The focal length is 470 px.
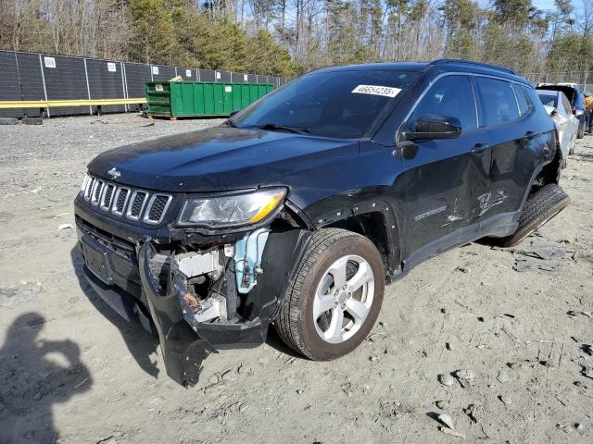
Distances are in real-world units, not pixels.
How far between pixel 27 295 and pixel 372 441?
9.62 feet

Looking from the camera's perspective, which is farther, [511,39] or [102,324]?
[511,39]

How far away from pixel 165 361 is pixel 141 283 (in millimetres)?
438

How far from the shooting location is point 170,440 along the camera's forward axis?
7.65 feet

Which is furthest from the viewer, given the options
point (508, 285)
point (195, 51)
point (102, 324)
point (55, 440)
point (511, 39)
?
point (511, 39)

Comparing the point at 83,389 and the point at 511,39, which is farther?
the point at 511,39

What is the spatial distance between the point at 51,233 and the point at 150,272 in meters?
3.49

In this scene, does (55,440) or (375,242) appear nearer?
(55,440)

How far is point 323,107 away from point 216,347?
1994 millimetres

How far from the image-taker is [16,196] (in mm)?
6676

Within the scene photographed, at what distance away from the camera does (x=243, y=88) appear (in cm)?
2558

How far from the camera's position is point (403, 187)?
3104 mm

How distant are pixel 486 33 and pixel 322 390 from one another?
241 ft

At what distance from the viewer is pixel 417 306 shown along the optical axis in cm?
373

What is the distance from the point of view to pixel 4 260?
4418mm

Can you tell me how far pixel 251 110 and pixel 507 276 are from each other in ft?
9.12

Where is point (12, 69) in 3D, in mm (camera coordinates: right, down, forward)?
(-11333, -6083, 18875)

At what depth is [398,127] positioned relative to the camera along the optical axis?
3152mm

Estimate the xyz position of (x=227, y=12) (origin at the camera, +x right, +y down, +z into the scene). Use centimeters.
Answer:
(-716, -2178, 4909)

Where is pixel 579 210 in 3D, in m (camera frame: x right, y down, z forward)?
(4.11, -0.17, 6.88)

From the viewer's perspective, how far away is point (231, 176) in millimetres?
2430

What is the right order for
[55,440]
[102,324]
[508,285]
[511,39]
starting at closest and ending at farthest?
[55,440]
[102,324]
[508,285]
[511,39]

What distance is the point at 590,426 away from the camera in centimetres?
243
